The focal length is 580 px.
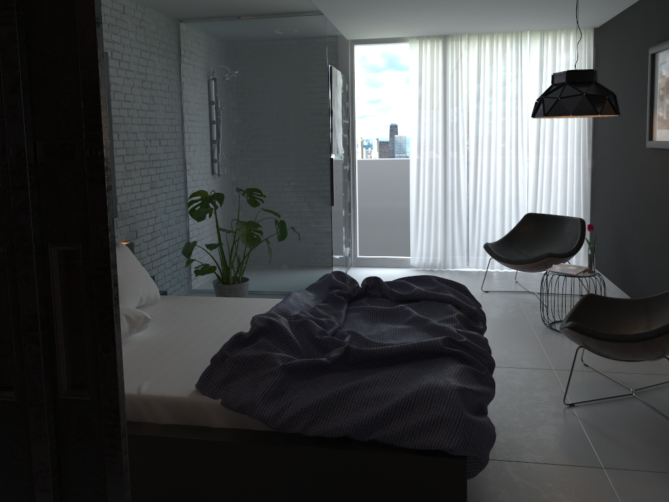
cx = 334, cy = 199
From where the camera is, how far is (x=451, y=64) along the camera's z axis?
19.8 ft

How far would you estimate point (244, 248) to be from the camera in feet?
17.9

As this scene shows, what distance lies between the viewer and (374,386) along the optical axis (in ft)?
7.31

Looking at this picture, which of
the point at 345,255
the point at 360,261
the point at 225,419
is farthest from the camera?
the point at 360,261

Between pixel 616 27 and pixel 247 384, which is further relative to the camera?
pixel 616 27

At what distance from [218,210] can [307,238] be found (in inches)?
35.0

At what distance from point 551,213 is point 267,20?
11.4ft

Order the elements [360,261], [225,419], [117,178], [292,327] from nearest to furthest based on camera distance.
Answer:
1. [225,419]
2. [292,327]
3. [117,178]
4. [360,261]

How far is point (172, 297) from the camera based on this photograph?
3.76 metres

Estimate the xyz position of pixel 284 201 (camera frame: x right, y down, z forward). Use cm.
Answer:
(-46, 2, 533)

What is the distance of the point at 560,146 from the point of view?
597 centimetres

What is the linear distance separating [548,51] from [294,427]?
499 centimetres

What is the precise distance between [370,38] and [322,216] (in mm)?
2043

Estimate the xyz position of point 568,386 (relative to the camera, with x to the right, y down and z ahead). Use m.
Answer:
(1.24, 1.00, 3.07)

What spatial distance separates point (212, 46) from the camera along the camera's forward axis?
17.3ft

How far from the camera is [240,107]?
17.4ft

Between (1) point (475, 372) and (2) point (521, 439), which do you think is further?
(2) point (521, 439)

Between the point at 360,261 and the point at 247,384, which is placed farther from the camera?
the point at 360,261

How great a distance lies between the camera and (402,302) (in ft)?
10.4

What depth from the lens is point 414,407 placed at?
83.2 inches

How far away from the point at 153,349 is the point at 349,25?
3.56 m

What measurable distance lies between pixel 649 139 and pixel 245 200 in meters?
3.38

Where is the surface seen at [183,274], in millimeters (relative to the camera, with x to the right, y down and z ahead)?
(-1420, 710, 5441)
